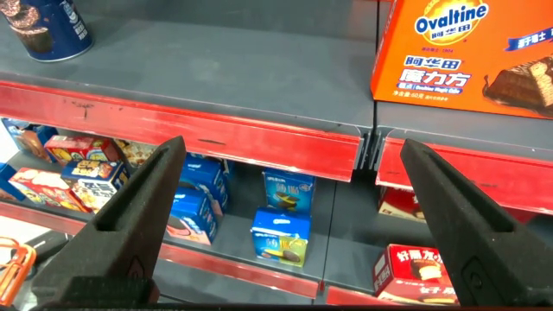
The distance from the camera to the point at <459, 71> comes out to 212 millimeters.
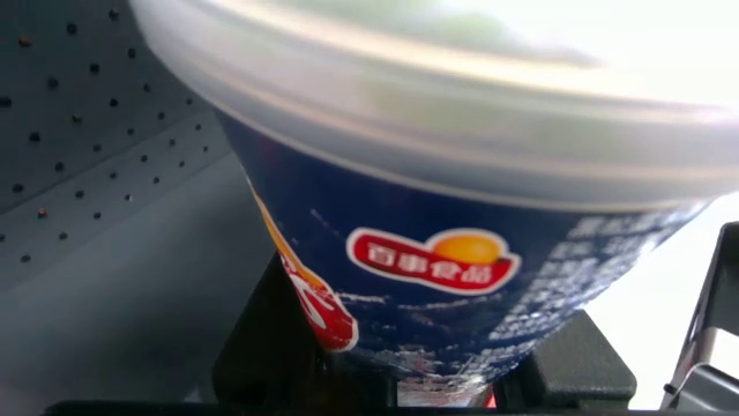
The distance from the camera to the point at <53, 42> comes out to 213 millimeters.
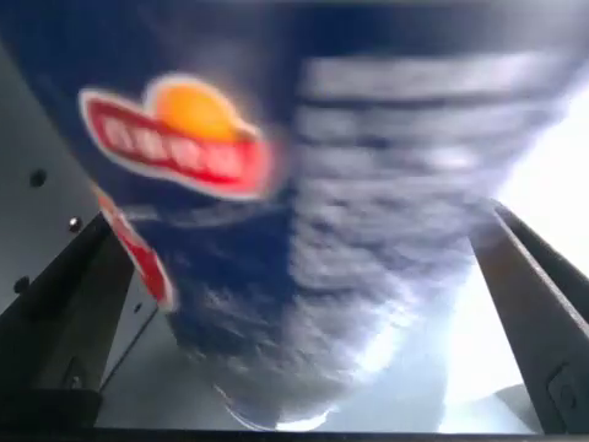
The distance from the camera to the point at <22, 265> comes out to 120 millimeters.
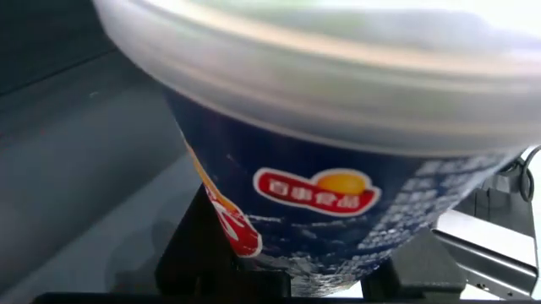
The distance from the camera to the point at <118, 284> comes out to 211 millimeters.
